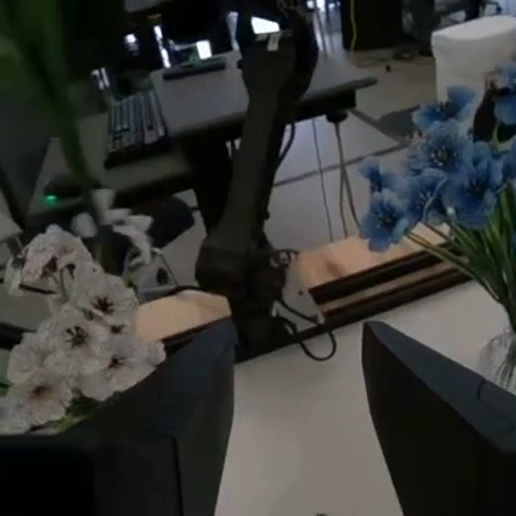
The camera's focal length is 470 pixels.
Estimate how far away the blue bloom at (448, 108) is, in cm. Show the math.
Physical size ≈ 3.6 cm
Endpoints: (420, 129), (473, 92)
Size in the image = √((473 − 420)² + (129 − 92)²) = 65 px
Depth = focal length × physical size ÷ size in the image = 470 × 3.6 ÷ 65 = 26.0 cm
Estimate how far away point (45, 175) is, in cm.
103.7
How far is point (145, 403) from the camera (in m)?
0.07
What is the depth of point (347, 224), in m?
2.31
